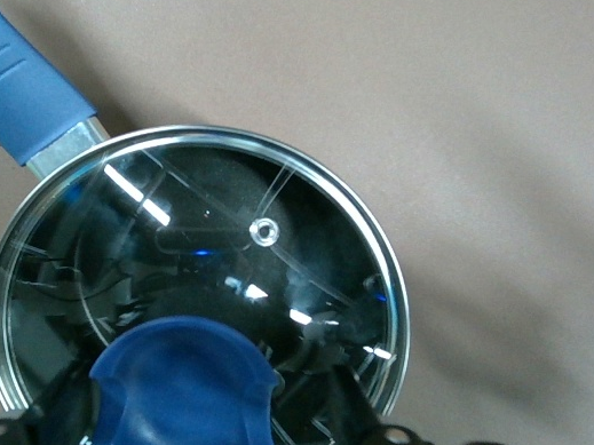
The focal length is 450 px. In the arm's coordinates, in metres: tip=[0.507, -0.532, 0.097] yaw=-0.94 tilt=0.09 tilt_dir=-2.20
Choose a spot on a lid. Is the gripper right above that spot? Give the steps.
Lid: pixel (220, 225)
Going straight down, the gripper lands at: (210, 393)
Gap right in the image: about 0.005 m
Gap up in the image: about 0.057 m
Image right, in the arm's axes = (cos(yaw), sin(yaw)) = (cos(-0.94), sin(-0.94)) = (0.590, -0.808)
Image up, in the arm's axes = (-sin(yaw), cos(yaw)) = (0.808, 0.590)
Move = gap right * image right + gap up * image up = 0.005 * (0.590, -0.808) + 0.057 * (0.808, 0.590) = (0.049, 0.030) m
Goal = tip + move = (0.507, -0.532) + (0.049, 0.030) = (0.556, -0.502) m
Distance to move = sqrt(0.049^2 + 0.030^2) = 0.057 m
Lined up (within 0.02 m)? 0.057 >= 0.02, so no
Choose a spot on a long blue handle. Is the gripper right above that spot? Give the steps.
Long blue handle: pixel (7, 84)
Going straight down, the gripper lands at: (210, 393)
Gap right in the image: about -0.070 m
Gap up in the image: about 0.114 m
Image right, in the arm's axes = (cos(yaw), sin(yaw)) = (cos(-0.94), sin(-0.94)) = (0.590, -0.808)
Image up, in the arm's axes = (-sin(yaw), cos(yaw)) = (0.808, 0.590)
Move = gap right * image right + gap up * image up = -0.070 * (0.590, -0.808) + 0.114 * (0.808, 0.590) = (0.051, 0.124) m
Goal = tip + move = (0.507, -0.532) + (0.051, 0.124) = (0.558, -0.408) m
Distance to move = sqrt(0.051^2 + 0.124^2) = 0.134 m
Lined up (within 0.02 m)? 0.134 >= 0.02, so no
